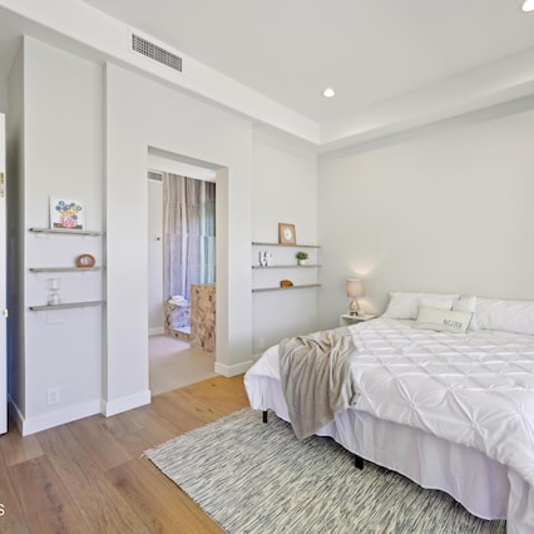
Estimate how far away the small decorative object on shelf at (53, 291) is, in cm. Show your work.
Edges: (55, 277), (53, 305)
Real size ≈ 21.9 cm
Apparent size = √((55 − 53)² + (305 − 277)²) = 28 px
Focal length ≈ 340 px
Depth = focal length × real size / apparent size = 340 × 21.9 / 28 = 265.9 cm
